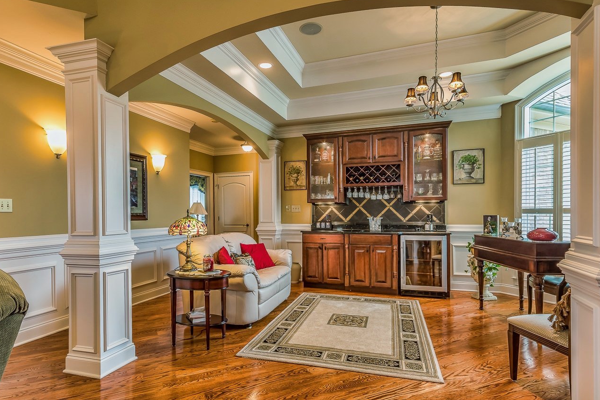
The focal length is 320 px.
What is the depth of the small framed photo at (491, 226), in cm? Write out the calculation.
Endpoints: (491, 214), (491, 235)
Actual size ≈ 25.3 cm
Apparent size = 235 − 214 = 21 px
Depth = focal length × actual size / apparent size = 320 × 25.3 / 21 = 385.5 cm
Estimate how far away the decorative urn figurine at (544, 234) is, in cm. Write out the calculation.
Endpoints: (526, 234), (557, 234)
Actual size ≈ 28.7 cm
Apparent size = 557 − 526 = 31 px
Depth = focal length × actual size / apparent size = 320 × 28.7 / 31 = 296.3 cm
